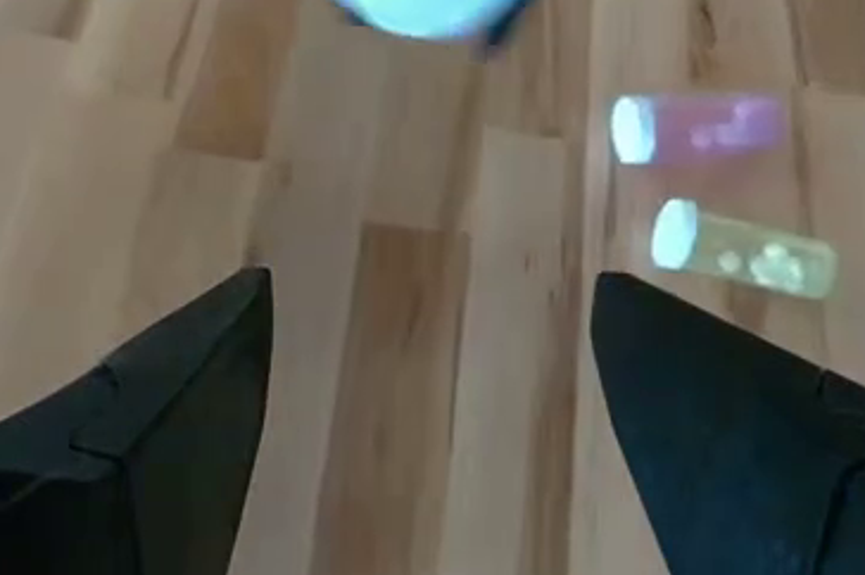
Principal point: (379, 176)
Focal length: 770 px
Q: Along the camera axes (x forward, y left, z up), how far is the pink bottle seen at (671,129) from the camera in each direction? Give signed values in mm.
A: (305, -116, 18)
